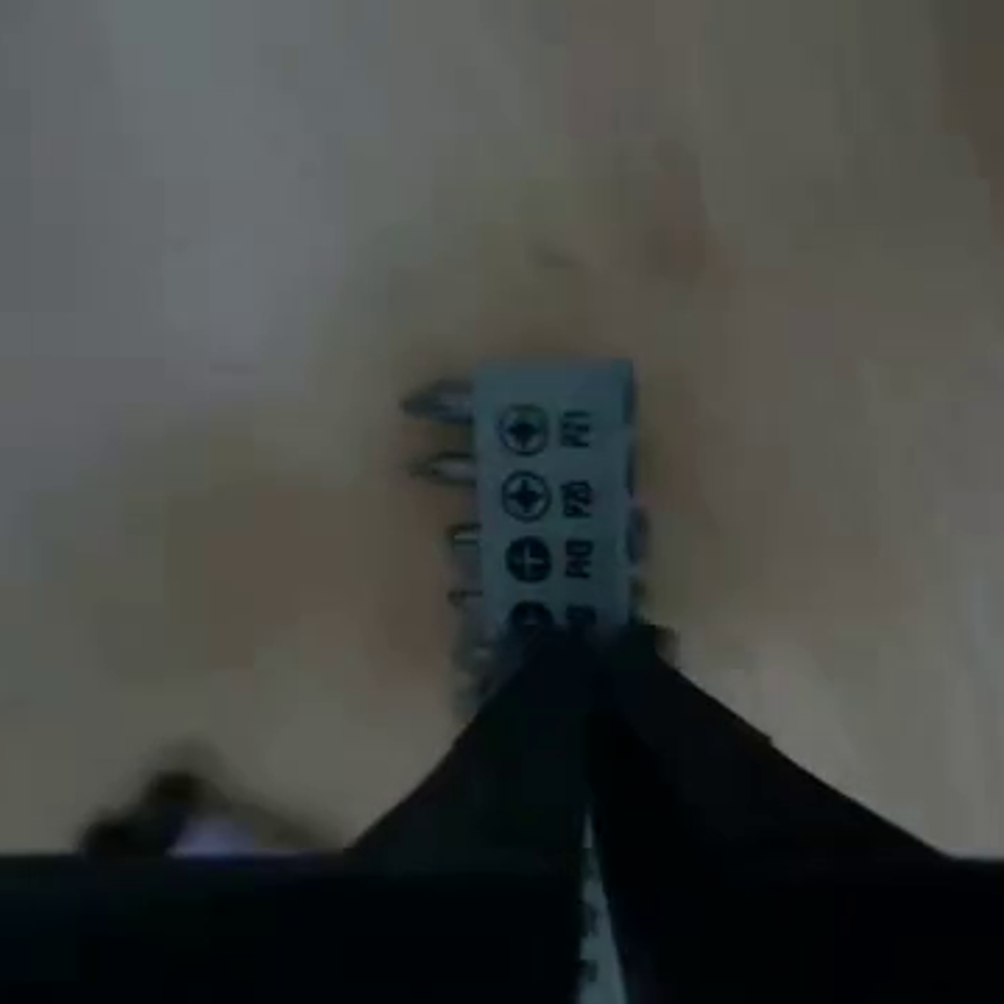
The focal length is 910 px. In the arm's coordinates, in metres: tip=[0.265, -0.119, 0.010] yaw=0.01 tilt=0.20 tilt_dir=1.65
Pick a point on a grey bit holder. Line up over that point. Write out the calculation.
Grey bit holder: at (545, 503)
Spot straight below the gripper: (570, 636)
Offset right in the picture ≈ -0.004 m
Offset up in the picture ≈ 0.019 m
Picture right, in the arm's axes = (cos(yaw), sin(yaw)) = (cos(0.01), sin(0.01)) = (1.000, 0.010)
Picture up, in the arm's axes = (-sin(yaw), cos(yaw)) = (-0.010, 1.000)
Move = offset right × picture right + offset up × picture up = -0.004 × (1.000, 0.010) + 0.019 × (-0.010, 1.000) = (-0.004, 0.019) m
Goal = tip + move = (0.265, -0.119) + (-0.004, 0.019) = (0.261, -0.100) m
Distance to move = √((-0.004)² + 0.019²) = 0.019 m
Lined up already (within 0.02 m)? 0.019 < 0.02, so yes
